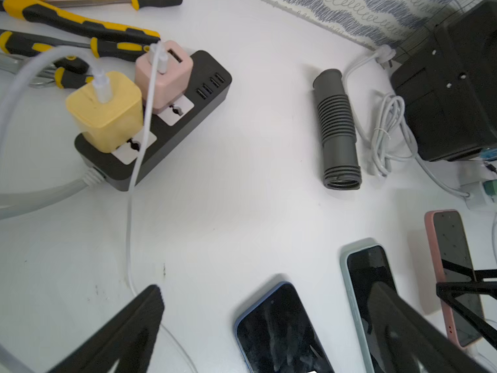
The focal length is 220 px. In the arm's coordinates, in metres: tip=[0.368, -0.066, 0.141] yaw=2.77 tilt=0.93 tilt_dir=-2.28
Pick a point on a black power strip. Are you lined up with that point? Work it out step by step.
Black power strip: at (208, 91)
Spot straight below the gripper: (211, 281)
Offset right in the image ≈ -0.024 m
Offset up in the image ≈ 0.167 m
Image right, in the arm's axes = (cos(yaw), sin(yaw)) = (cos(2.77), sin(2.77)) = (-0.932, 0.363)
Image up, in the arm's axes = (-sin(yaw), cos(yaw)) = (-0.363, -0.932)
Move = offset right × image right + offset up × image up = -0.024 × (-0.932, 0.363) + 0.167 × (-0.363, -0.932) = (-0.038, -0.164) m
Target = tip + move = (0.368, -0.066) + (-0.038, -0.164) = (0.330, -0.230) m
Distance to move = √((-0.038)² + (-0.164)²) = 0.168 m
Lined up (within 0.02 m)? 0.168 ≥ 0.02, so no
